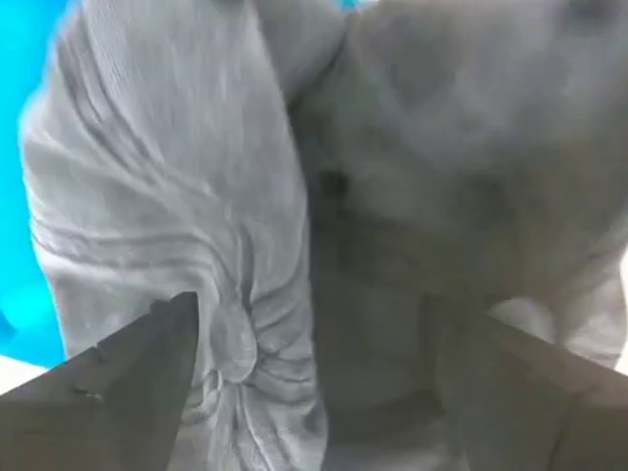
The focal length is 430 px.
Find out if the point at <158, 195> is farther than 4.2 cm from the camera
Yes
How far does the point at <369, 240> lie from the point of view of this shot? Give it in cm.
Roughly 12 cm from the viewpoint.
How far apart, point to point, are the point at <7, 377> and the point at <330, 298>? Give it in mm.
Straight line: 307 mm.
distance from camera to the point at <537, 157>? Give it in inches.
I'd estimate 4 in.
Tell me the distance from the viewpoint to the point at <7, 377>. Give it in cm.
Estimated at 30 cm.
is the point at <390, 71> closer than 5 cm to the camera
No
